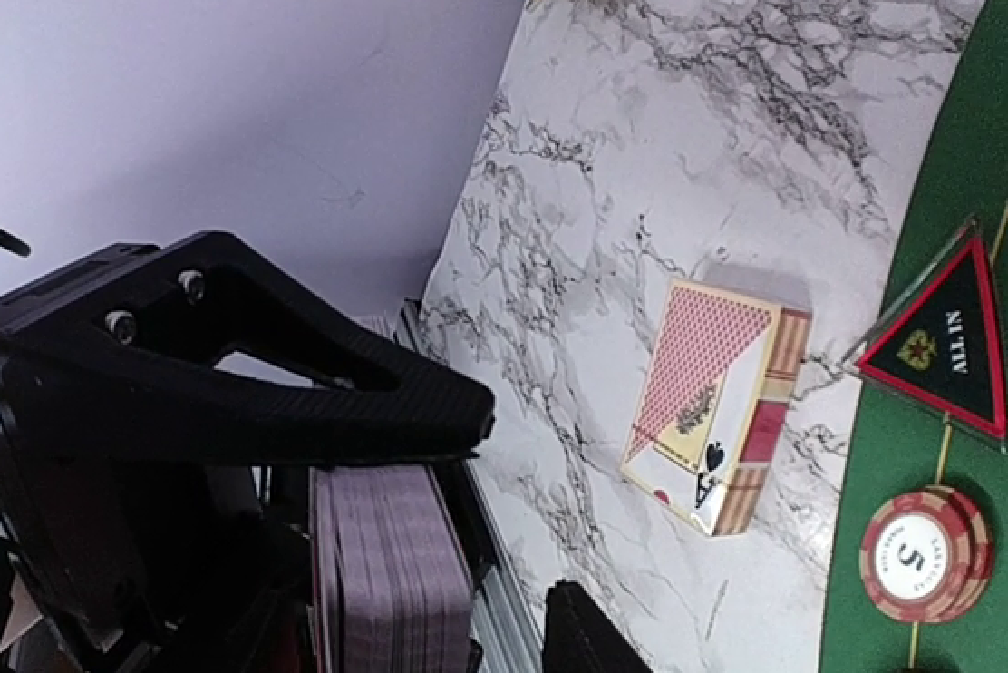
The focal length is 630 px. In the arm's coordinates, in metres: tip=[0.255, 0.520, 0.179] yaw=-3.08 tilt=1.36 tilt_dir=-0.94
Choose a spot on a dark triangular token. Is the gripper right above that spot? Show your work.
Dark triangular token: pixel (940, 351)
Where the gripper would land: (883, 557)
Gap right in the picture ≈ 0.035 m
Gap up in the picture ≈ 0.054 m
Picture right, in the arm's axes = (cos(yaw), sin(yaw)) = (cos(-3.08), sin(-3.08)) = (-0.998, -0.062)
Picture up, in the arm's axes = (-sin(yaw), cos(yaw)) = (0.062, -0.998)
Move = gap right × picture right + gap up × picture up = 0.035 × (-0.998, -0.062) + 0.054 × (0.062, -0.998) = (-0.032, -0.056) m
Goal = tip + move = (0.255, 0.520) + (-0.032, -0.056) = (0.223, 0.464) m
Distance to move = √((-0.032)² + (-0.056)²) = 0.064 m
Lined up (within 0.02 m)? 0.064 ≥ 0.02, so no
